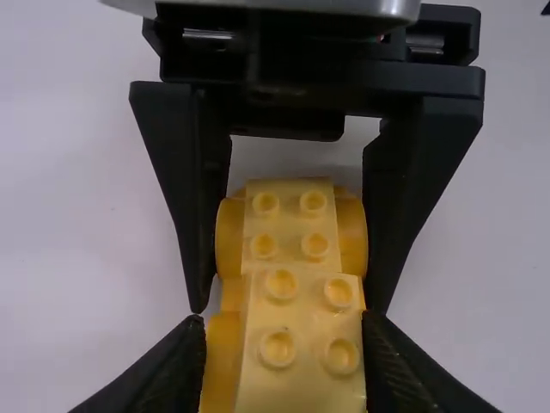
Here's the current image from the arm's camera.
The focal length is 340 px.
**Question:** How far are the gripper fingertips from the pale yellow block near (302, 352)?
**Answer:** 1.3 centimeters

